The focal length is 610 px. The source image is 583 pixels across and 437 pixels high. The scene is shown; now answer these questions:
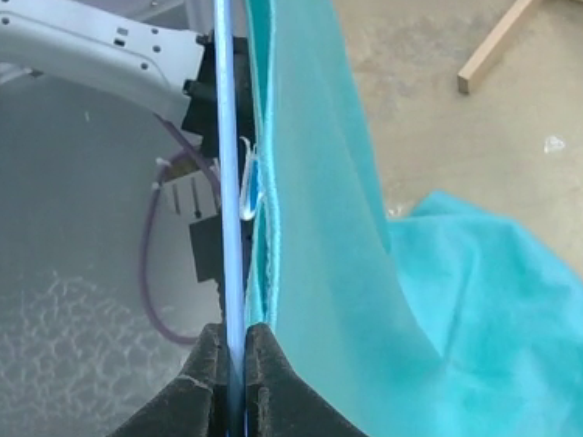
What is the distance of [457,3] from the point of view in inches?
25.57

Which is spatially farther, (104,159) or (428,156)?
(104,159)

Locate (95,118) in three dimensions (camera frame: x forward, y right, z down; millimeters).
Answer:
(723, -234, -118)

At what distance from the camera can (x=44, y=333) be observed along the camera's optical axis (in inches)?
24.26

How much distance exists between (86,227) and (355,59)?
13.35 inches

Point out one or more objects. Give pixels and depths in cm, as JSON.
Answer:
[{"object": "metal sheet", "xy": [31, 307], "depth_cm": 63.5}]

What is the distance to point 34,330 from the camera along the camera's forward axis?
620mm

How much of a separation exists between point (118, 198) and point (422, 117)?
327mm

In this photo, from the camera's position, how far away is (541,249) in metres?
0.487

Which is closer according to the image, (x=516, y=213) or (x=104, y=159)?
(x=516, y=213)

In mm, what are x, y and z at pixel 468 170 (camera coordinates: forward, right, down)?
(567, 158, -42)

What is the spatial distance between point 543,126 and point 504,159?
4.5 centimetres

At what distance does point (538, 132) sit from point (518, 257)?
0.136 m

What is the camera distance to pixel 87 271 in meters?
0.633

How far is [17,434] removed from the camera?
574 mm

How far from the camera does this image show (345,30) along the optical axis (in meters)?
0.677

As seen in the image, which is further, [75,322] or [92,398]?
[75,322]

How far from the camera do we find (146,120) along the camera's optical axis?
69.7cm
